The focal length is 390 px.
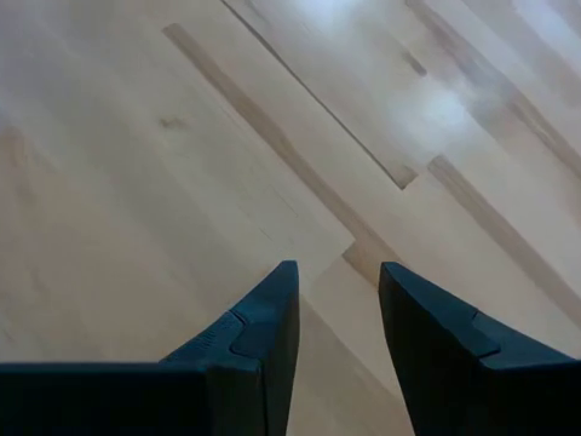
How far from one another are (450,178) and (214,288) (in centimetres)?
15.6

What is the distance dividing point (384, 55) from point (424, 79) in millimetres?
32

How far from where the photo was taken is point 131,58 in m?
0.208

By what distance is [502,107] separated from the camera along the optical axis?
0.902 ft

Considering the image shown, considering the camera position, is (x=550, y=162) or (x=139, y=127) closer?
(x=139, y=127)

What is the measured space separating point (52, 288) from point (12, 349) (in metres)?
0.025

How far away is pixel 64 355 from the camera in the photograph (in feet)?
0.515

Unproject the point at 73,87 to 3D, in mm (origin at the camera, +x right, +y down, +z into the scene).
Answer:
(-104, -63, 194)

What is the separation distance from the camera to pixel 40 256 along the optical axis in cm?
16.6

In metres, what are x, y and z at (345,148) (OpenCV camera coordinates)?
(0.032, -0.040, 0.225)

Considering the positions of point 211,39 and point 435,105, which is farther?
point 435,105

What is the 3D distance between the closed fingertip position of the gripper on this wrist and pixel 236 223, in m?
0.096

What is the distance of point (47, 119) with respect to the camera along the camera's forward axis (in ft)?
0.611

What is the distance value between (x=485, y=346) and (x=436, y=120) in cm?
21.9

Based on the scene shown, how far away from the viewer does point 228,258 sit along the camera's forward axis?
18.7 cm

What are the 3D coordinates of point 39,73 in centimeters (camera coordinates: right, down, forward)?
(-11.9, -6.9, 19.2)

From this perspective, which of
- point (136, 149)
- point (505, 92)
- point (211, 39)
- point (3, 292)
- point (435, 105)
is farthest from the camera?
point (505, 92)

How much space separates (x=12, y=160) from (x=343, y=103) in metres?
0.169

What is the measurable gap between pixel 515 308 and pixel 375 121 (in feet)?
0.447

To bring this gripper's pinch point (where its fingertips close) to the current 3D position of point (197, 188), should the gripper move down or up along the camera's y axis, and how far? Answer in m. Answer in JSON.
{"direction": "up", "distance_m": 0.033}

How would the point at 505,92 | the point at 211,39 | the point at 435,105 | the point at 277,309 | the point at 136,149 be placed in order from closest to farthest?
the point at 277,309 → the point at 136,149 → the point at 211,39 → the point at 435,105 → the point at 505,92

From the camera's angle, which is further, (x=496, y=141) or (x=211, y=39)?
(x=496, y=141)

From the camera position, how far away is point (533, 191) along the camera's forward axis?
25.5 centimetres

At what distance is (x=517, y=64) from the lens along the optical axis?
0.296 m

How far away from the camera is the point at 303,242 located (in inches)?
7.84

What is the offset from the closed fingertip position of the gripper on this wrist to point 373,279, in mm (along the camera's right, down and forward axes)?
(27, 13, 94)

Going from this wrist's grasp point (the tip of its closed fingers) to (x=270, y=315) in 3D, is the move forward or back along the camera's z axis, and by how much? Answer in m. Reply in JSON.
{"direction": "back", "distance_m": 0.036}
